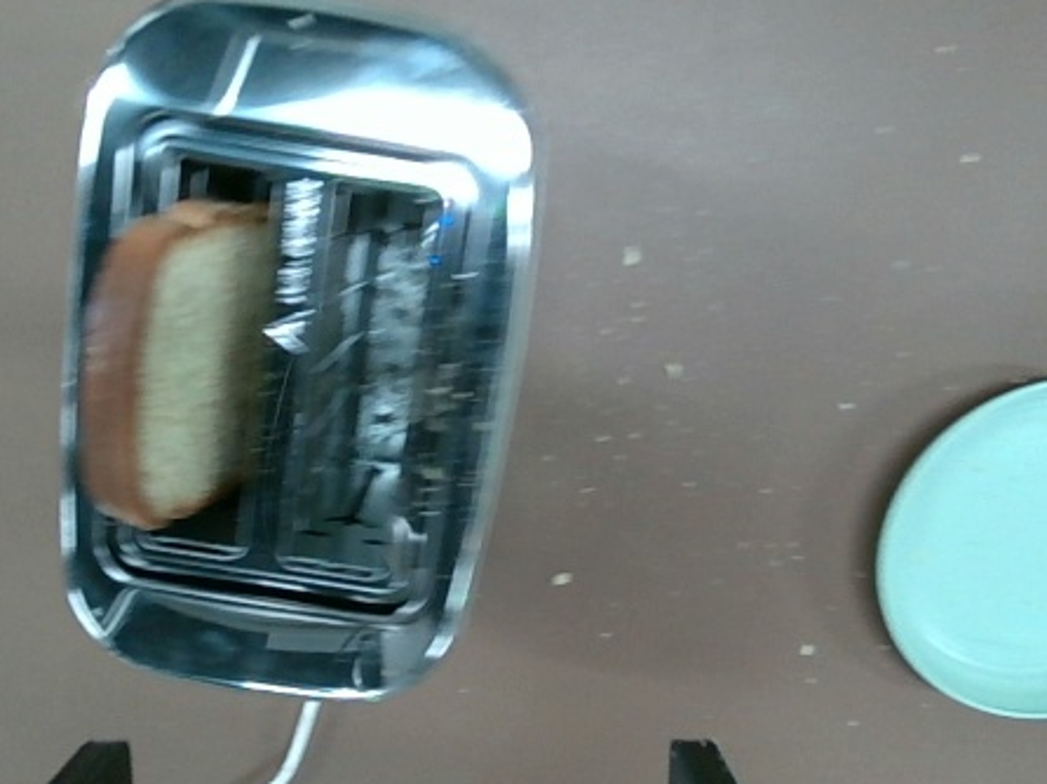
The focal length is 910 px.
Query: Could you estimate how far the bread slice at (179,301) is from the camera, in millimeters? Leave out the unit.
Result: 284
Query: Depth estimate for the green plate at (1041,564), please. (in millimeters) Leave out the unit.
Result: 515
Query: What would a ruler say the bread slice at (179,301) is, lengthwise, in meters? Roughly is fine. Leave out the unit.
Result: 0.11
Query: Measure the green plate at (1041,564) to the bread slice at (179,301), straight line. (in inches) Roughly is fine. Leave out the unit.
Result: 19
